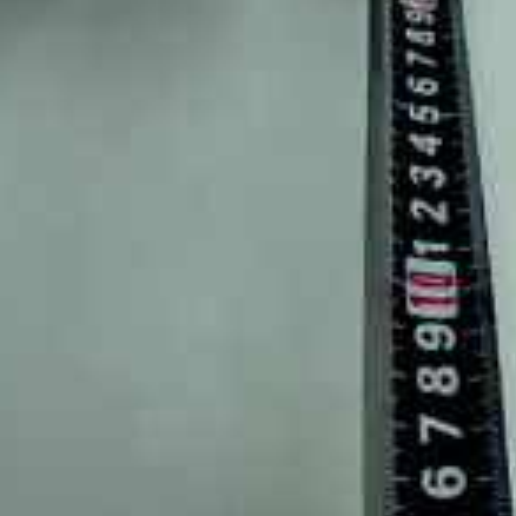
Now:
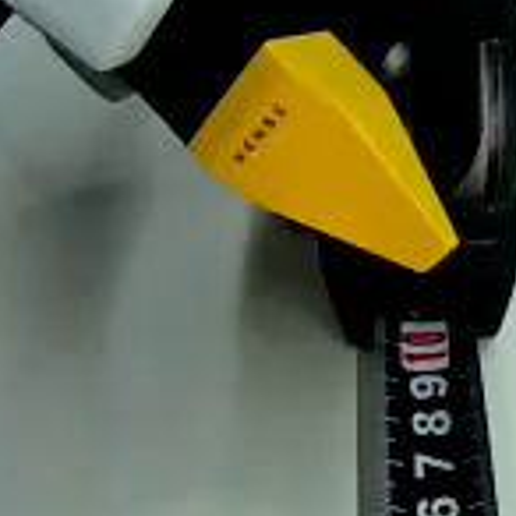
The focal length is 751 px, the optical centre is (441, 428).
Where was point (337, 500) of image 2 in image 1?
[353, 39]
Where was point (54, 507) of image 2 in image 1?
[131, 68]
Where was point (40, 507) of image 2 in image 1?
[119, 71]
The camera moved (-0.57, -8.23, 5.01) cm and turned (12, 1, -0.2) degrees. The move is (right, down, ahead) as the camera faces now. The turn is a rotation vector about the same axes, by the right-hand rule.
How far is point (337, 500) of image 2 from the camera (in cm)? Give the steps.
Same point in image 1: (353, 39)
Lens distortion: too large to triangulate
Estimated depth ≈ 15.7 cm
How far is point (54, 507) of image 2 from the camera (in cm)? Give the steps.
Same point in image 1: (131, 68)
Lens distortion: too large to triangulate
Estimated depth ≈ 15.5 cm
